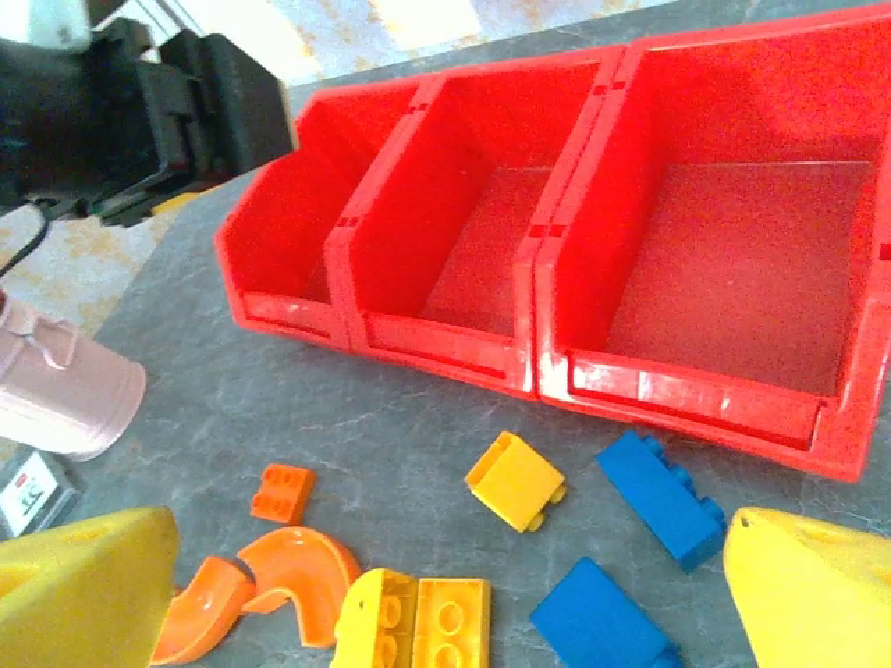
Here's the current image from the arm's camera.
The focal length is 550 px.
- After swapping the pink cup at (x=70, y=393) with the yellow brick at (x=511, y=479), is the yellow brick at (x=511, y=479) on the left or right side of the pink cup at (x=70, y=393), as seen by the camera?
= left
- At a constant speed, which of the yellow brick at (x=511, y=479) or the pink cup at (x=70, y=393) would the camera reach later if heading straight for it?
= the pink cup
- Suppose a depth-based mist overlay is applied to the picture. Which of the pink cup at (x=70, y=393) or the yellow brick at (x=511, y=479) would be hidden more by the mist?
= the pink cup
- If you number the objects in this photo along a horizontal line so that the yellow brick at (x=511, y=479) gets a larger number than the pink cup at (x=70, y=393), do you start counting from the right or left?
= left
